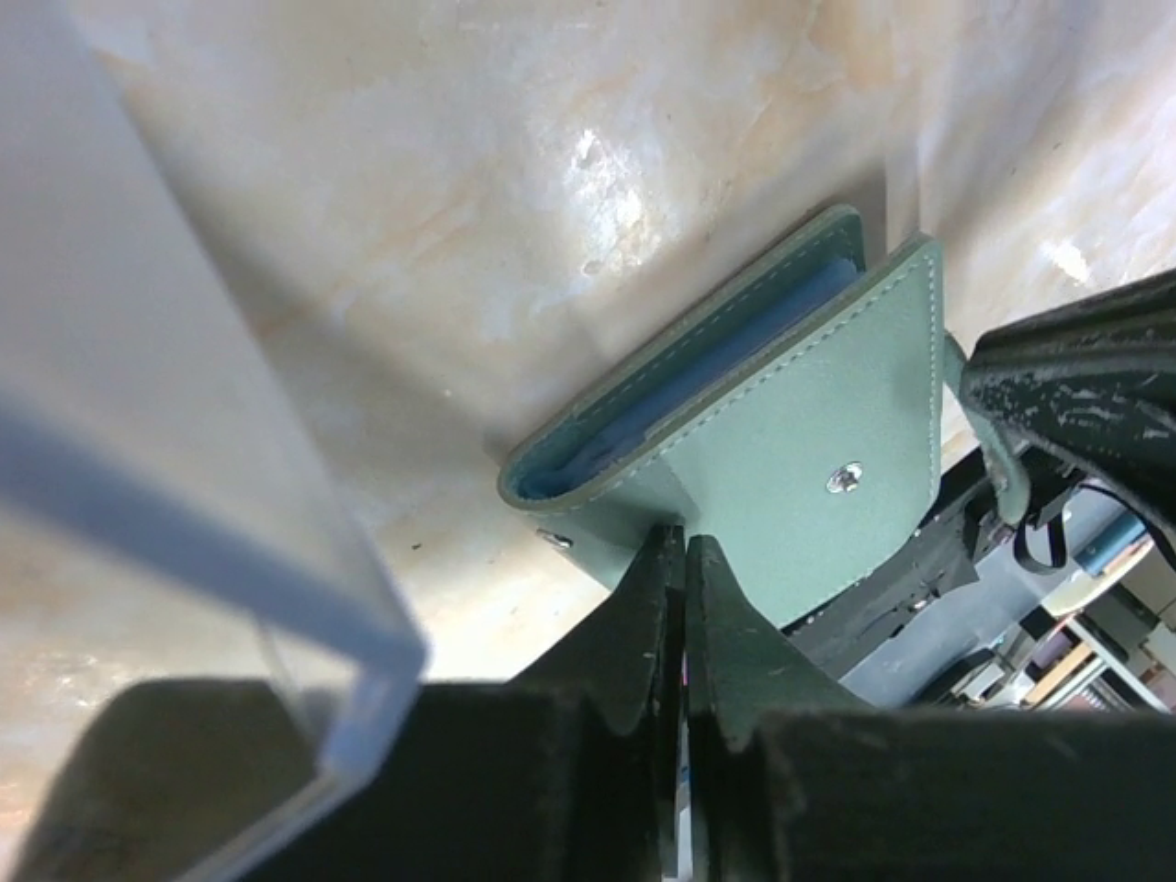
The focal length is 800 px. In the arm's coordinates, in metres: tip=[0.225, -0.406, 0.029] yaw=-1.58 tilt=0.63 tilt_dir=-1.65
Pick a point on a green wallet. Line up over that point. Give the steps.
Green wallet: at (780, 458)
Going straight down, the gripper lands at: (635, 488)
Offset right in the image ~ 0.020 m
Offset up in the image ~ 0.013 m
Image right, in the arm's axes = (cos(yaw), sin(yaw)) = (cos(-1.58), sin(-1.58)) = (-0.009, -1.000)
Image up, in the arm's axes = (-sin(yaw), cos(yaw)) = (1.000, -0.009)
Move = offset right * image right + offset up * image up = 0.020 * (-0.009, -1.000) + 0.013 * (1.000, -0.009) = (0.013, -0.020) m
Target = tip + move = (0.225, -0.406) + (0.013, -0.020) = (0.238, -0.426) m
Distance to move = sqrt(0.013**2 + (-0.020)**2) = 0.024 m
Already lined up (within 0.02 m)? 0.024 >= 0.02, so no
